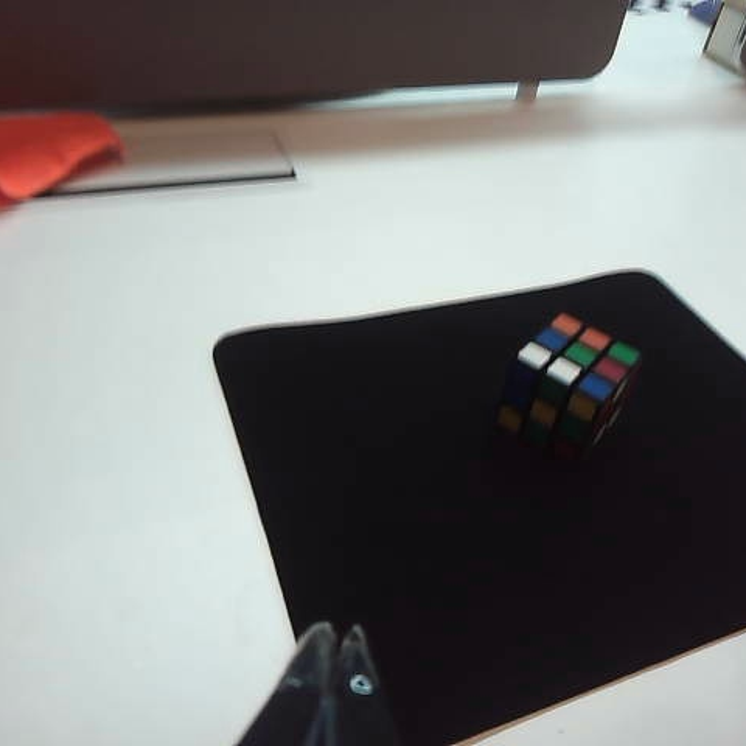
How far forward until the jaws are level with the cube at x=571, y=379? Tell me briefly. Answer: Approximately 0.280 metres.
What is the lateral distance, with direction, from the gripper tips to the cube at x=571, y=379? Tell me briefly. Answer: 0.099 metres to the right, roughly.
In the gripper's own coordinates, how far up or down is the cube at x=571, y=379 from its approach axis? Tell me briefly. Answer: You'd move 0.114 metres down.
